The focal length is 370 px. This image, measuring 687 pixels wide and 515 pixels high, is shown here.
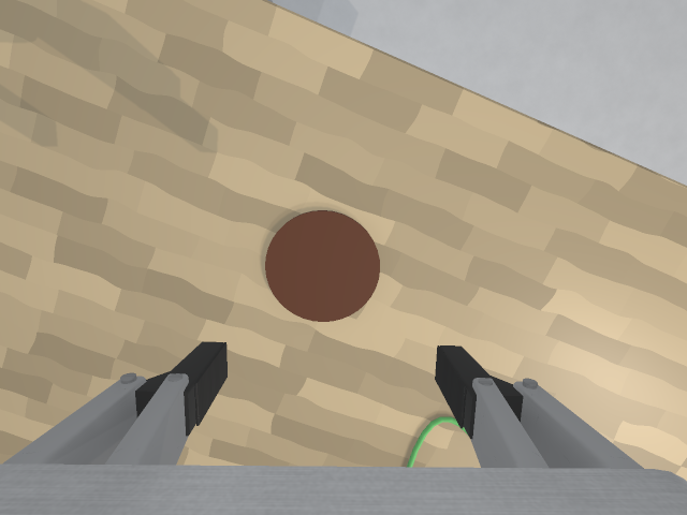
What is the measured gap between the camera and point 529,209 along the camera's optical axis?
283 mm

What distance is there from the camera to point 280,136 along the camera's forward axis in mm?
270

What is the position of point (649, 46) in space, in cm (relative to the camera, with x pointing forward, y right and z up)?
(94.7, 77.6, 53.4)

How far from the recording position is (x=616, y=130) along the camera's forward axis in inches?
39.09

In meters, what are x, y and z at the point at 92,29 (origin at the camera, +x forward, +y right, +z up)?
(0.254, -0.170, 0.155)

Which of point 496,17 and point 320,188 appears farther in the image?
point 496,17

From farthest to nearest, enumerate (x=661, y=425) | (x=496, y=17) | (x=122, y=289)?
1. (x=496, y=17)
2. (x=661, y=425)
3. (x=122, y=289)

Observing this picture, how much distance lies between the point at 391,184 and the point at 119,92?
20.3cm

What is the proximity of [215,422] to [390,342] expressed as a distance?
167 millimetres

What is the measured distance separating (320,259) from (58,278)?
0.207 m

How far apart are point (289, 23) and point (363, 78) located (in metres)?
0.061

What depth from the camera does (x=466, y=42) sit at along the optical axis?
0.943 m

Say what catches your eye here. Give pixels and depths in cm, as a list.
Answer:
- coaster (322,266): 28.8 cm

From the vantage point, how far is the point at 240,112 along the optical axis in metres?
0.266

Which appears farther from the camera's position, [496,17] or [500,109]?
[496,17]

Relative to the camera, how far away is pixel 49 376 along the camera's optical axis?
1.029 ft

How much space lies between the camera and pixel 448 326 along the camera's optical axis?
0.305m

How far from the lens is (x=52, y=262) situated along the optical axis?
29.1 centimetres
